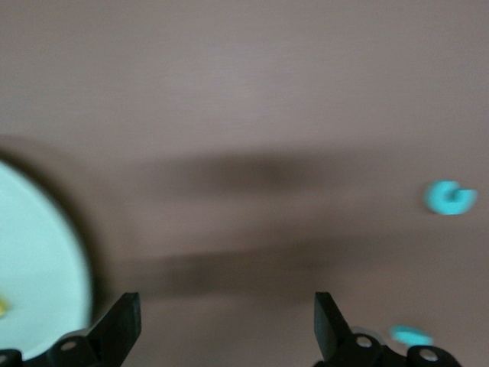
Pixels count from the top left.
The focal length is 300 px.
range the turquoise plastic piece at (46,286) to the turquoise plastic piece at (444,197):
28.7 cm.
